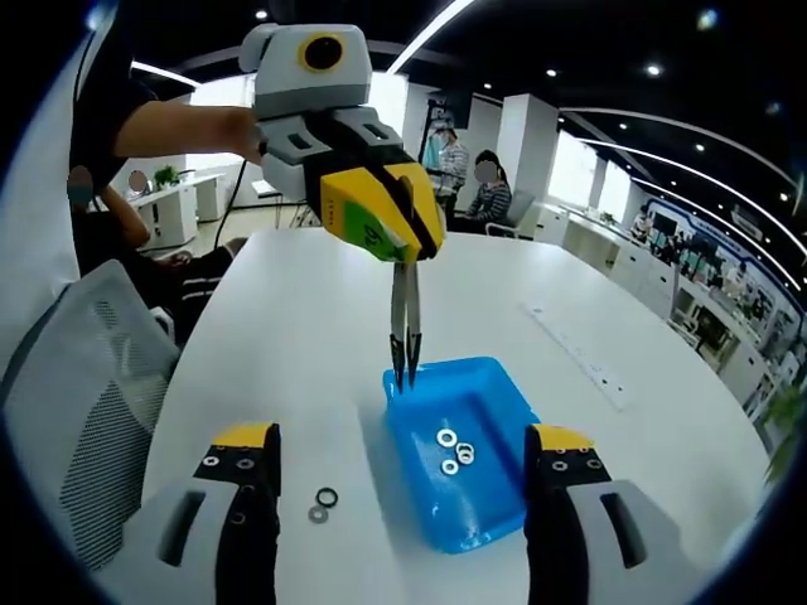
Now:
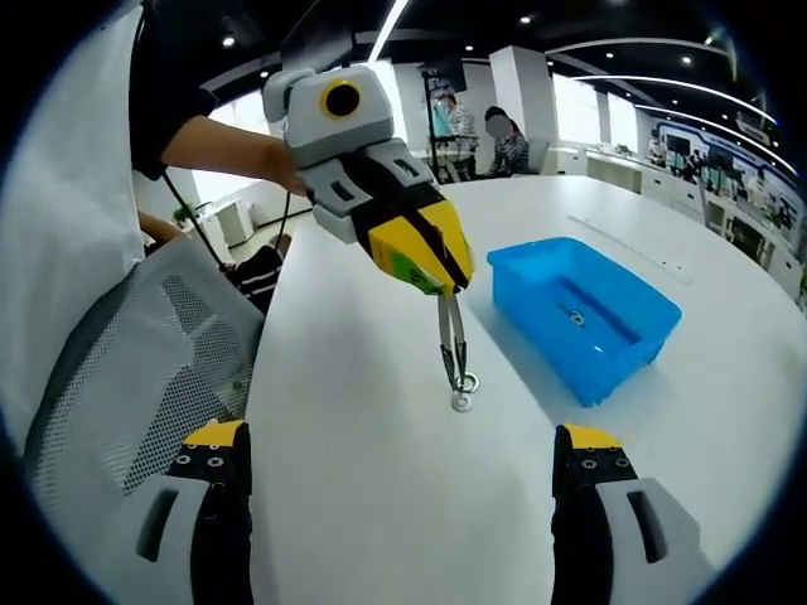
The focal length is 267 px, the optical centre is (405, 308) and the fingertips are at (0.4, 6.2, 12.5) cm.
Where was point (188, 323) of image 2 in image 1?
[112, 349]
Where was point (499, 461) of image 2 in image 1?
[342, 595]
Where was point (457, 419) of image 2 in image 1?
[312, 529]
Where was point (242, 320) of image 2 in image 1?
[159, 353]
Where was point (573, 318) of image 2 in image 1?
[461, 453]
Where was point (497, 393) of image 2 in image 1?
[354, 519]
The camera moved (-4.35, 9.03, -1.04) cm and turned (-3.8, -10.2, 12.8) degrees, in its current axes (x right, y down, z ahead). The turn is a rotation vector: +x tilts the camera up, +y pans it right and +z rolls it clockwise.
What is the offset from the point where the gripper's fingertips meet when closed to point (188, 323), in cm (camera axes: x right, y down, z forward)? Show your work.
Same point in image 1: (112, 349)
Lens distortion: too large to triangulate
Depth by eye ~ 21.8 cm
Right of the camera ~ -23.5 cm
Down from the camera ~ 1.6 cm
From the fingertips = (right, down, depth) - fingertips = (-23.5, 1.6, 21.8) - (0.4, 6.2, 12.5) = (-23.9, -4.6, 9.3) cm
Would the fingertips close on that exact spot? no
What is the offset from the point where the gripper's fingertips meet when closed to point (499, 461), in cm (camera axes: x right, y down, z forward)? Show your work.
Same point in image 1: (342, 595)
Lens distortion: too large to triangulate
Depth by eye ~ 13.7 cm
Right of the camera ~ 5.8 cm
Down from the camera ~ 9.5 cm
From the fingertips = (right, down, depth) - fingertips = (5.8, 9.5, 13.7) - (0.4, 6.2, 12.5) = (5.4, 3.3, 1.2) cm
Would the fingertips close on that exact spot? no
